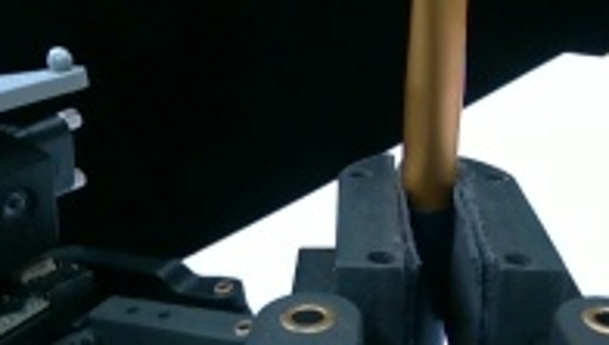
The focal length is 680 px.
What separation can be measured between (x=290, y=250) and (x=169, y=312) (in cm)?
28.3

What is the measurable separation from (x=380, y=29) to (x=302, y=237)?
91.1 centimetres

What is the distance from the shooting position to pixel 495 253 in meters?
0.076

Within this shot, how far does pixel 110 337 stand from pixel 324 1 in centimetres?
113.7

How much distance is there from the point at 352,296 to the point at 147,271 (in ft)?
0.403

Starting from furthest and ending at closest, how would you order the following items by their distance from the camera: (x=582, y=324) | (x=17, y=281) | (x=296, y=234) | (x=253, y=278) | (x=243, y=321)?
(x=296, y=234) → (x=253, y=278) → (x=17, y=281) → (x=243, y=321) → (x=582, y=324)

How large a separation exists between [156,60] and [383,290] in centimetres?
112.6

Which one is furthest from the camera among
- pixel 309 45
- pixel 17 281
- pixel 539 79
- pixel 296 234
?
pixel 309 45

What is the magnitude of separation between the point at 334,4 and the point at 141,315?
1.145m

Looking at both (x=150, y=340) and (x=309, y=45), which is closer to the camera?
(x=150, y=340)

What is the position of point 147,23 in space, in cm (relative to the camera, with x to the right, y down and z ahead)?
(-25.4, -24.3, 113.6)

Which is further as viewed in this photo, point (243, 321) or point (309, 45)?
point (309, 45)

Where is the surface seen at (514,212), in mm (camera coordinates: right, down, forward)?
(28, 5, 87)

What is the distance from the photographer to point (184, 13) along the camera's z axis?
3.801 feet

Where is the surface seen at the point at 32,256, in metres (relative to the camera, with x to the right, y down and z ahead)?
(-0.073, 0.023, 0.189)

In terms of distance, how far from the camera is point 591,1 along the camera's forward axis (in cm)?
145.7

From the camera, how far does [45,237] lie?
0.190m

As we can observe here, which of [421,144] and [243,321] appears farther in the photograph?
[243,321]

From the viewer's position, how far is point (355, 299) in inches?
2.98

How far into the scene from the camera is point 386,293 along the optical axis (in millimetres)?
75

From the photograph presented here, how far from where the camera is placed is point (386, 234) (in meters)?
0.082

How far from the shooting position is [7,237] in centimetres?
18.1

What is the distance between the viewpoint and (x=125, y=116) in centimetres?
115.4
